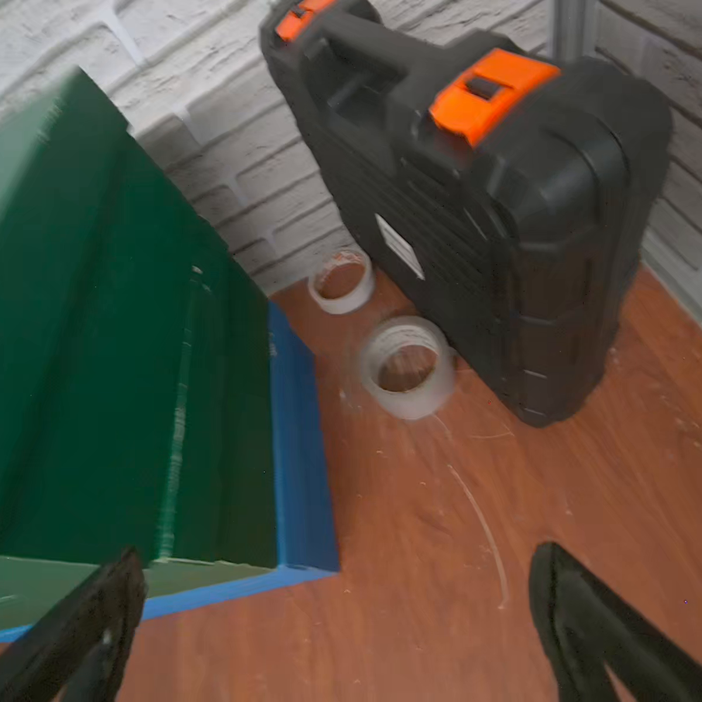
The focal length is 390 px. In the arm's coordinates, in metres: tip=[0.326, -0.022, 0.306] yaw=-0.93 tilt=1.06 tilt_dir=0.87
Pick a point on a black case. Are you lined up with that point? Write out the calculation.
Black case: at (521, 215)
Going straight down, the gripper lands at: (475, 599)
Offset right in the picture ≈ 0.066 m
Offset up in the picture ≈ 0.127 m
Picture right, in the arm's axes = (cos(yaw), sin(yaw)) = (cos(-0.93), sin(-0.93)) = (0.598, -0.802)
Picture up, in the arm's axes = (-sin(yaw), cos(yaw)) = (0.802, 0.598)
Move = offset right · picture right + offset up · picture up = 0.066 · (0.598, -0.802) + 0.127 · (0.802, 0.598) = (0.141, 0.023) m
New position = tip + move = (0.326, -0.022) + (0.141, 0.023) = (0.467, 0.001) m
Distance to move = √(0.141² + 0.023²) = 0.143 m
Lined up (within 0.02 m)? 0.143 ≥ 0.02, so no
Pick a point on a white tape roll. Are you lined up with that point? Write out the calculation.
White tape roll: at (401, 332)
Going straight down, the gripper lands at: (475, 599)
Offset right in the picture ≈ -0.040 m
Offset up in the picture ≈ 0.241 m
Picture right, in the arm's axes = (cos(yaw), sin(yaw)) = (cos(-0.93), sin(-0.93)) = (0.598, -0.802)
Picture up, in the arm's axes = (-sin(yaw), cos(yaw)) = (0.802, 0.598)
Move = offset right · picture right + offset up · picture up = -0.040 · (0.598, -0.802) + 0.241 · (0.802, 0.598) = (0.169, 0.176) m
New position = tip + move = (0.326, -0.022) + (0.169, 0.176) = (0.495, 0.154) m
Distance to move = √(0.169² + 0.176²) = 0.244 m
Lined up (within 0.02 m)? 0.244 ≥ 0.02, so no
